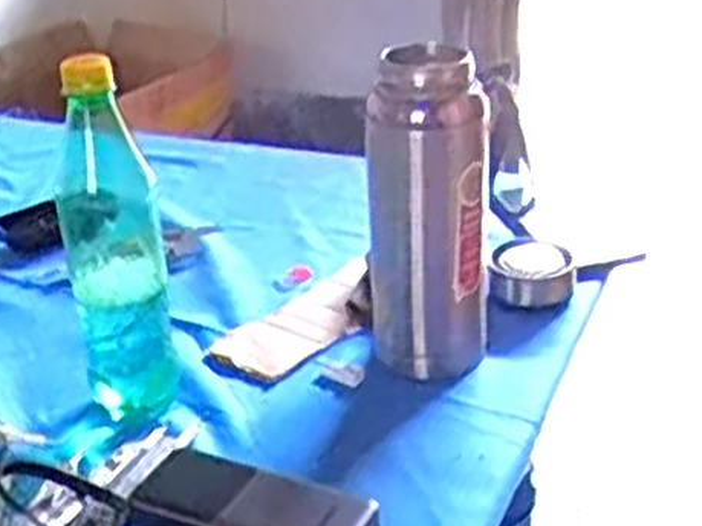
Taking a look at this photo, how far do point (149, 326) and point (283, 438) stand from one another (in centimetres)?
11.6

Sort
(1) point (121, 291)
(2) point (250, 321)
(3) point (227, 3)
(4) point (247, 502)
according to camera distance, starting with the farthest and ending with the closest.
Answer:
(3) point (227, 3), (2) point (250, 321), (1) point (121, 291), (4) point (247, 502)

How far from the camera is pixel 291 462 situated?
67.5cm

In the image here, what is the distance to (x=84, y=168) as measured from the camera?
0.66 metres

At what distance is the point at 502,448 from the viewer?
2.231ft

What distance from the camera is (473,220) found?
0.71 m

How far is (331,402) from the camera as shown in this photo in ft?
2.38

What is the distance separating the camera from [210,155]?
1127mm

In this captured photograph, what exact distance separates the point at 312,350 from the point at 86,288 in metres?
0.17

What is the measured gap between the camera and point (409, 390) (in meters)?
0.75

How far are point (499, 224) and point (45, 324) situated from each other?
378 mm

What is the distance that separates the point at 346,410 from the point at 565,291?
208mm

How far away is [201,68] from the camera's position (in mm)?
1957

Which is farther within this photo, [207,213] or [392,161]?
[207,213]

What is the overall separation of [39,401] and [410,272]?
273mm

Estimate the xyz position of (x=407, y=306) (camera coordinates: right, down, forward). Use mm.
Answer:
(39, 30, 745)

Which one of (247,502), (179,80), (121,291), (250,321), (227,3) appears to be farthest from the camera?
(227,3)

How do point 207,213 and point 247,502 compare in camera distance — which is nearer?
point 247,502

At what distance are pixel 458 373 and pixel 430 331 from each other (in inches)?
1.42

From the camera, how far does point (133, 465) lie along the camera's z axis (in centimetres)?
65.8

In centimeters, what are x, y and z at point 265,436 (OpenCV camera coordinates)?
(-5.5, 11.2, 70.5)

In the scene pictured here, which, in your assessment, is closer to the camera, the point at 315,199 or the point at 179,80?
the point at 315,199

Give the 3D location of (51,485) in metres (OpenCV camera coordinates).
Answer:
(-0.174, 0.130, 0.634)
